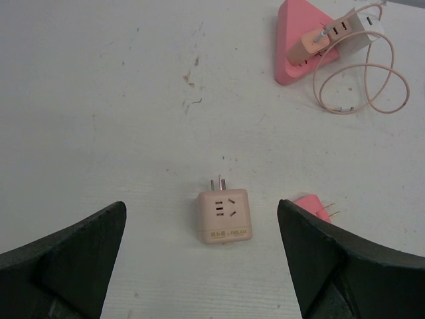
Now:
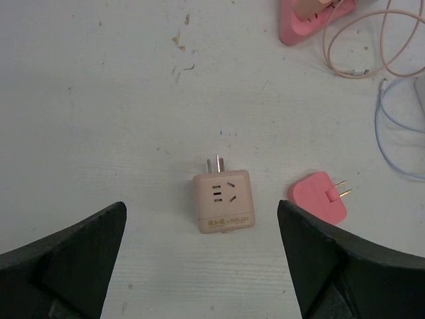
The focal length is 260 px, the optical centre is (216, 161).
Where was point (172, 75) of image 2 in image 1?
[182, 107]
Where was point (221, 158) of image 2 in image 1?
[223, 179]
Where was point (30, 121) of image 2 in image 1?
[57, 142]
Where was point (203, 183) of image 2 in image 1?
[207, 199]
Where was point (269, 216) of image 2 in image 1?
[265, 233]
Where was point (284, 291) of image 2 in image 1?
[279, 305]
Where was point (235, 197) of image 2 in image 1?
[235, 212]
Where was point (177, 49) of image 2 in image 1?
[187, 85]
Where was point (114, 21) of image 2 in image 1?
[135, 61]
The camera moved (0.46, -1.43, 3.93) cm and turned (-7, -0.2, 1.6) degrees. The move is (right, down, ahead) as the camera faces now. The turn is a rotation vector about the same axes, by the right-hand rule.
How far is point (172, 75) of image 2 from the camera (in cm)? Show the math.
In image 1: (182, 107)
Lens distortion: small
Without the rotation = (182, 107) rotated by (7, 0.2, -1.6) degrees = (180, 74)
Disparity in x = 180 - 172 = 8 px, too small to triangulate
Estimated depth ≈ 31.8 cm
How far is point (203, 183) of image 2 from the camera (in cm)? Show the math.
In image 1: (207, 199)
Lens distortion: small
Without the rotation = (207, 199) rotated by (7, 0.2, -1.6) degrees = (209, 167)
Disparity in y = 167 - 183 = -16 px
Pixels from centre = 167 - 161 = 6 px
Depth = (focal length × move down - pixels from centre × move ahead) / disparity = (260 × (-1.43) - 6 × 3.93) / (-16) = (-371.8 - 23.58) / (-16) = -395.38 / (-16) = 24.7 cm
